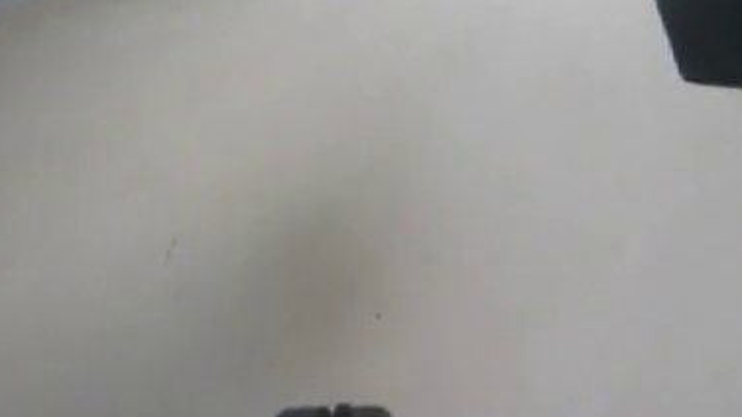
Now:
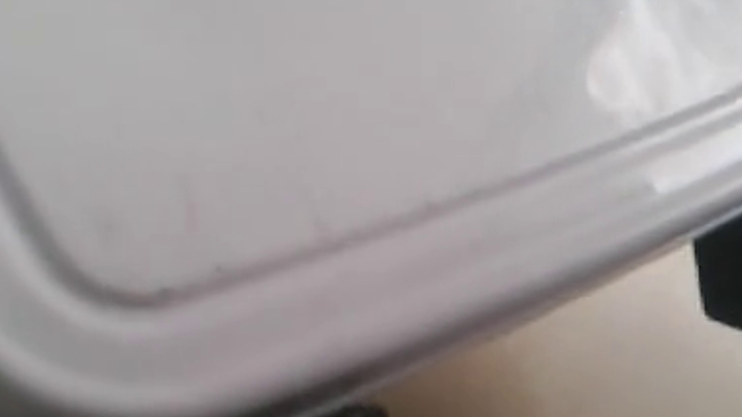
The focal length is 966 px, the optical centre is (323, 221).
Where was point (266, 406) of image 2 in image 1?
moved
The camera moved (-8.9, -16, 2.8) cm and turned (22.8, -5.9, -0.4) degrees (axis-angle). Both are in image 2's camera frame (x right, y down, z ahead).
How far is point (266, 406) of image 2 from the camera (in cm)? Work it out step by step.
In image 1: it moved, so can't triangulate
Depth by eye ≈ 8.9 cm
